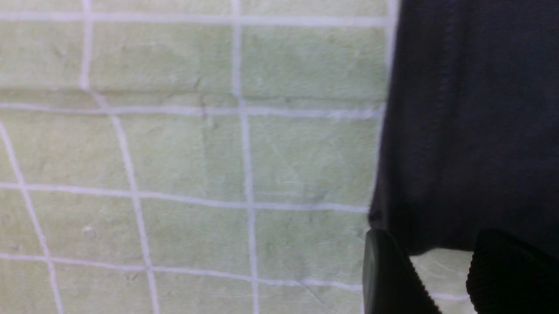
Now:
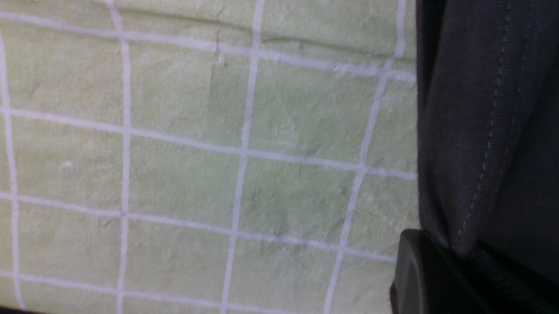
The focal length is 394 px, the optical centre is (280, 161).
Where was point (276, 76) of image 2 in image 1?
[269, 129]
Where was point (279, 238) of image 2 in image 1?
[301, 281]
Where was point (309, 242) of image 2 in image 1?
[332, 284]
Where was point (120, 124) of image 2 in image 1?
[128, 188]
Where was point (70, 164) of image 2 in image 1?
[90, 228]
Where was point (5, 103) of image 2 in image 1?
[19, 180]
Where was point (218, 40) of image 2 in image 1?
[203, 104]
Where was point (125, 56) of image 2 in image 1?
[118, 128]
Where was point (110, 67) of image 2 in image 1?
[106, 139]
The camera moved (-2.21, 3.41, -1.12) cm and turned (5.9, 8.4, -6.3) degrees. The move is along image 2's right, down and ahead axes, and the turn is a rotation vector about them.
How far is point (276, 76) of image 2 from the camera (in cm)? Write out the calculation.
Match in image 1: (269, 129)
Lens distortion: small
Corrected for the turn = (269, 129) rotated by (-5.9, -8.4, 6.3) degrees = (212, 165)
Shift in y = 165 - 76 = 89 px
Pixels from centre = 165 - 161 = 4 px
Depth = (focal length * move down - pixels from centre * move ahead) / shift = (394 * 3.41 - 4 * (-1.12)) / 89 = (1343.54 - (-4.48)) / 89 = 1348.02 / 89 = 15.1 cm
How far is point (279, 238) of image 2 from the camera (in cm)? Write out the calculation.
Match in image 1: (301, 281)
Lens distortion: small
Corrected for the turn = (301, 281) rotated by (-5.9, -8.4, 6.3) degrees = (227, 326)
Shift in y = 326 - 238 = 88 px
Pixels from centre = 326 - 161 = 165 px
Depth = (focal length * move down - pixels from centre * move ahead) / shift = (394 * 3.41 - 165 * (-1.12)) / 88 = (1343.54 - (-184.8)) / 88 = 1528.34 / 88 = 17.4 cm
